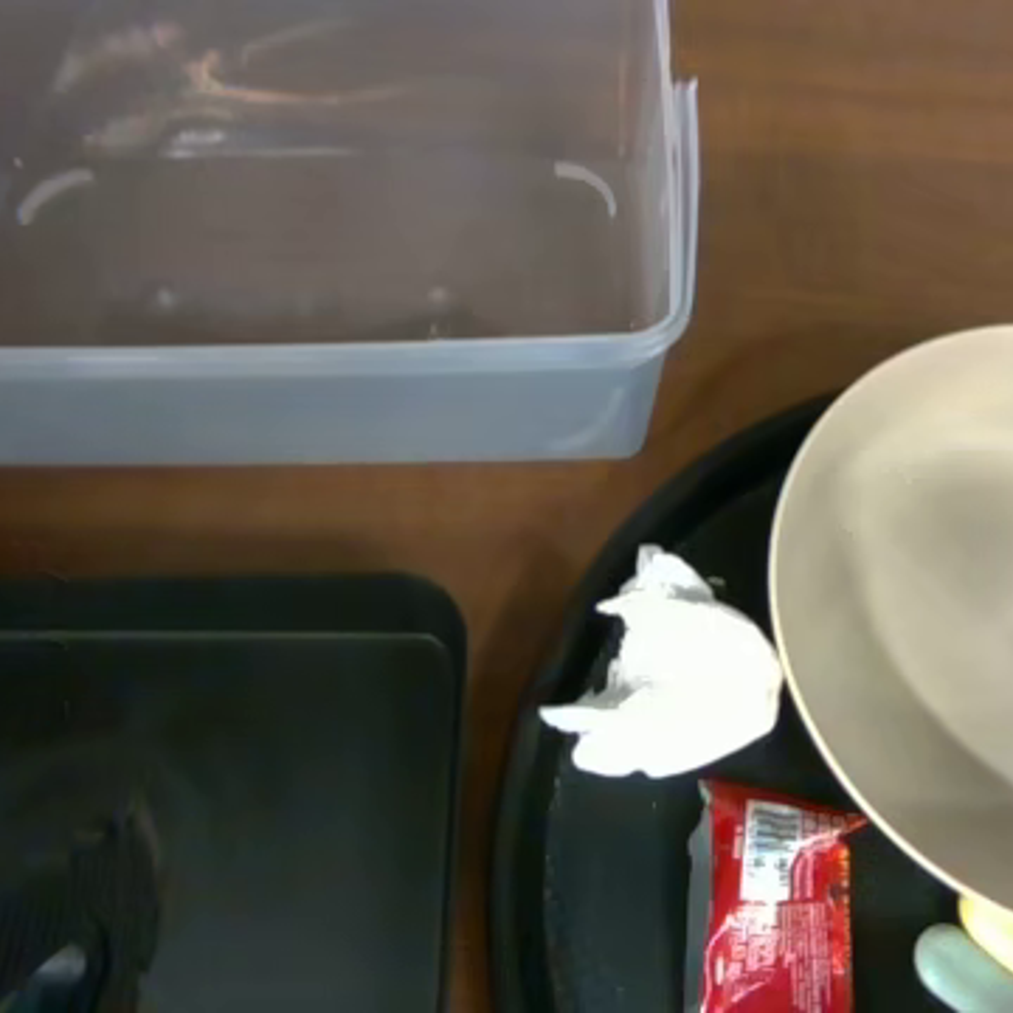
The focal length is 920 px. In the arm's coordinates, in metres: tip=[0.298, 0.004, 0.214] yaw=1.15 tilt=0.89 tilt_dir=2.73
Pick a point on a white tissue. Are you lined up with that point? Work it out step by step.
White tissue: pixel (665, 676)
Spot straight below the gripper: (612, 901)
Offset right in the image ≈ 0.016 m
Offset up in the image ≈ 0.064 m
Image right, in the arm's axes = (cos(yaw), sin(yaw)) = (cos(1.15), sin(1.15)) = (0.408, 0.913)
Image up, in the arm's axes = (-sin(yaw), cos(yaw)) = (-0.913, 0.408)
Move = offset right × image right + offset up × image up = 0.016 × (0.408, 0.913) + 0.064 × (-0.913, 0.408) = (-0.052, 0.041) m
Target = tip + move = (0.298, 0.004) + (-0.052, 0.041) = (0.246, 0.045) m
Distance to move = √((-0.052)² + 0.041²) = 0.066 m
Lined up (within 0.02 m)? 0.066 ≥ 0.02, so no
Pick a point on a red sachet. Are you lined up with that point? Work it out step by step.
Red sachet: pixel (778, 899)
Spot straight below the gripper: (612, 901)
Offset right in the image ≈ 0.052 m
Offset up in the image ≈ 0.000 m
Image right, in the arm's axes = (cos(yaw), sin(yaw)) = (cos(1.15), sin(1.15)) = (0.408, 0.913)
Image up, in the arm's axes = (-sin(yaw), cos(yaw)) = (-0.913, 0.408)
Move = offset right × image right + offset up × image up = 0.052 × (0.408, 0.913) + 0.000 × (-0.913, 0.408) = (0.021, 0.047) m
Target = tip + move = (0.298, 0.004) + (0.021, 0.047) = (0.319, 0.051) m
Distance to move = √(0.021² + 0.047²) = 0.051 m
Lined up (within 0.02 m)? 0.051 ≥ 0.02, so no
